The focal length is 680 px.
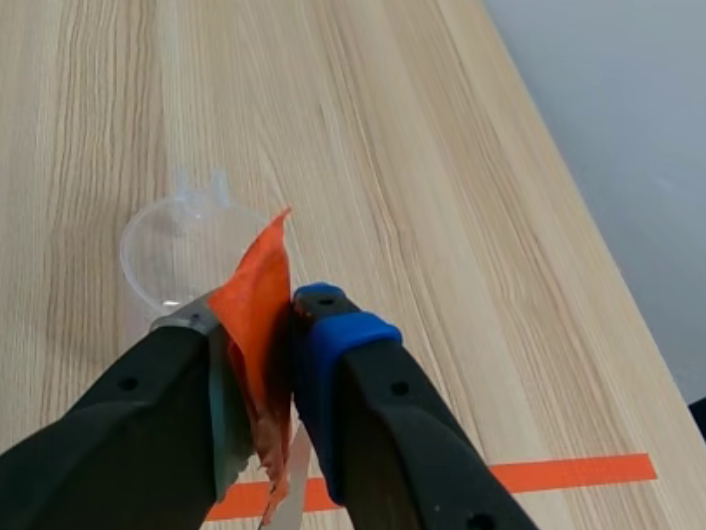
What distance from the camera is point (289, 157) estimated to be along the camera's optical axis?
1.848 feet

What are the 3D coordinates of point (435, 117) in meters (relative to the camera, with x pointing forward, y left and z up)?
(0.662, -0.079, 0.142)

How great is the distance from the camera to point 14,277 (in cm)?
41.9

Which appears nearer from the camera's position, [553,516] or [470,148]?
[553,516]

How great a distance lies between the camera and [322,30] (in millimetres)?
689

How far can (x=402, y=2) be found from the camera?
77.0 centimetres

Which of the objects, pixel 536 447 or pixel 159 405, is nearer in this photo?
pixel 159 405

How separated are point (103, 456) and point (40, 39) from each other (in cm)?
56.8

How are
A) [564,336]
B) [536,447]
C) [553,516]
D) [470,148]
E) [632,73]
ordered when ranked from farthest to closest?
[632,73] → [470,148] → [564,336] → [536,447] → [553,516]

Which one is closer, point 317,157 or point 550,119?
point 317,157

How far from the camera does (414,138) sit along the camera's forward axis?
0.63 m

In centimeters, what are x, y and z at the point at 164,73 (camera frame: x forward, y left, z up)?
(57.7, 15.9, 16.0)

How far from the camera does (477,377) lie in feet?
1.60

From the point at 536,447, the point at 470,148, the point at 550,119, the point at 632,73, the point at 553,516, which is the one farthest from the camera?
the point at 550,119

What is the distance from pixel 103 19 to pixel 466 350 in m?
0.42

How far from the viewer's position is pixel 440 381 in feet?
1.57

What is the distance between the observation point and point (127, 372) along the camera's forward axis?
92mm

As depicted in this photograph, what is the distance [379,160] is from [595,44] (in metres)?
0.42

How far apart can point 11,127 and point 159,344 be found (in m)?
0.46

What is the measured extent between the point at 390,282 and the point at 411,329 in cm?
4.2

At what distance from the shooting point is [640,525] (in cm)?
45.4

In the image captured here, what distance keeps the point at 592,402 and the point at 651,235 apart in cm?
54.8

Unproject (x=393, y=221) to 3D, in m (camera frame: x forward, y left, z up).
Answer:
(0.557, -0.033, 0.035)
